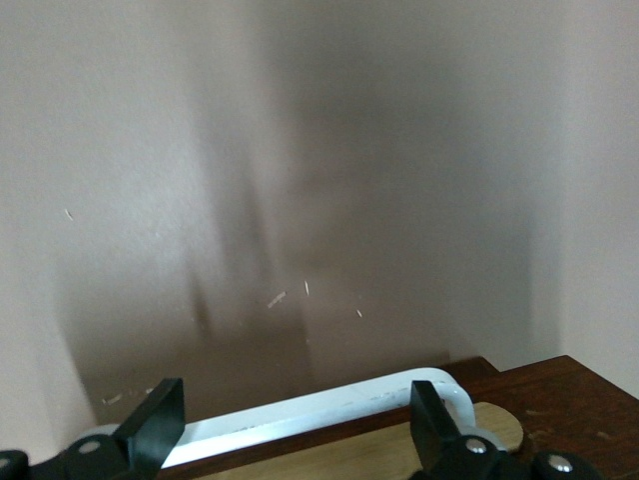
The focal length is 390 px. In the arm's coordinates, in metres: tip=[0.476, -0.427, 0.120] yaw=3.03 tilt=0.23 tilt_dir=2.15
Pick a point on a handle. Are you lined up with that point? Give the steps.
Handle: at (329, 408)
Going straight down, the gripper lands at: (298, 390)
Error right in the image ≈ 0.012 m
Error up in the image ≈ -0.003 m
Image right, in the arm's axes = (cos(yaw), sin(yaw)) = (cos(3.03), sin(3.03)) = (-0.994, 0.111)
Image up, in the arm's axes = (-sin(yaw), cos(yaw)) = (-0.111, -0.994)
Move = error right · image right + error up · image up = 0.012 · (-0.994, 0.111) + (-0.003) · (-0.111, -0.994) = (-0.012, 0.004) m
Target = tip + move = (0.476, -0.427) + (-0.012, 0.004) = (0.464, -0.423) m
Length of the move = √((-0.012)² + 0.004²) = 0.013 m
Lined up (within 0.02 m)? 0.013 < 0.02, so yes
